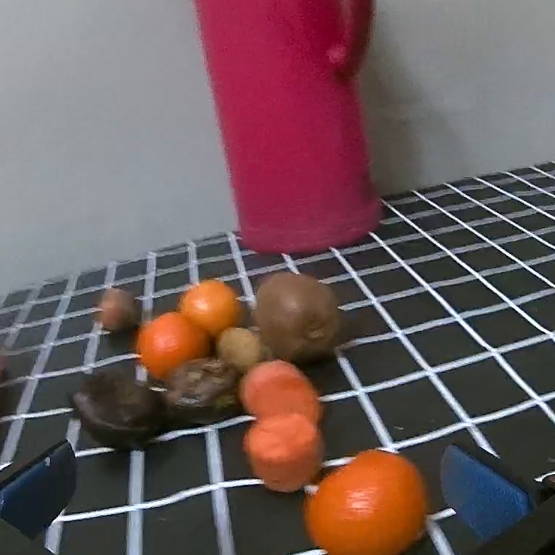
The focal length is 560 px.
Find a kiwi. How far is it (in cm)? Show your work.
Pixel: (299, 321)
Opposite edges: (254, 317), (340, 317)
Size in the image = 340 - 254 = 86 px
True size ≈ 4.6 cm
Depth = focal length * true size / size in the image = 560 * 4.6 / 86 = 30.0 cm
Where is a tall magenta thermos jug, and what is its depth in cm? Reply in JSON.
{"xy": [283, 40], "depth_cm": 39.2}
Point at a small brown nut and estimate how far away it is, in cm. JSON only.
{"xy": [116, 307], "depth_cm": 37.8}
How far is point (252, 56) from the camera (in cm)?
40.1
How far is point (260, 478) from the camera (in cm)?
23.0
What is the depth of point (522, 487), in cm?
9.5
